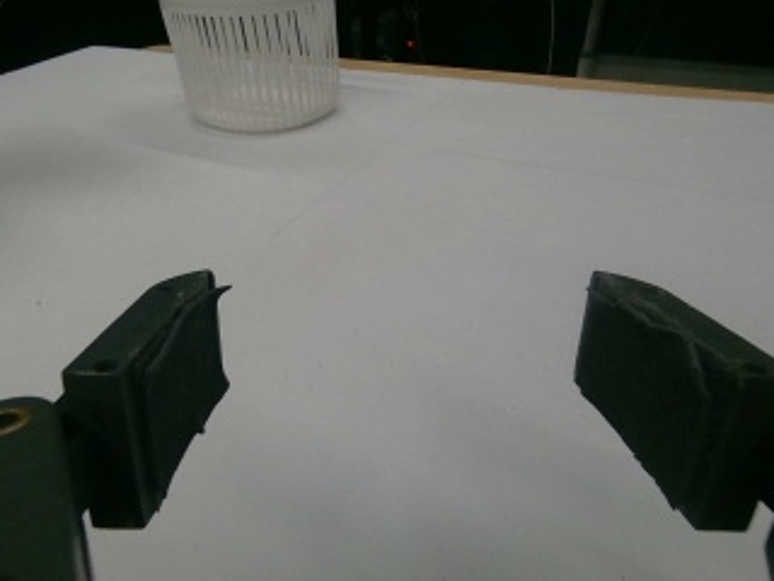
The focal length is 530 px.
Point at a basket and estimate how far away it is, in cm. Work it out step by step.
Location: (250, 61)
Endpoints: (177, 66), (337, 66)
Span in the image = 337 − 177 = 160 px
Physical span ≈ 11.7 cm
Distance = focal length × physical span / span in the image = 530 × 11.7 / 160 = 38.8 cm
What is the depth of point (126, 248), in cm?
27.3
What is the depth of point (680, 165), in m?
0.308
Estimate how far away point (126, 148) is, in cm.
38.3
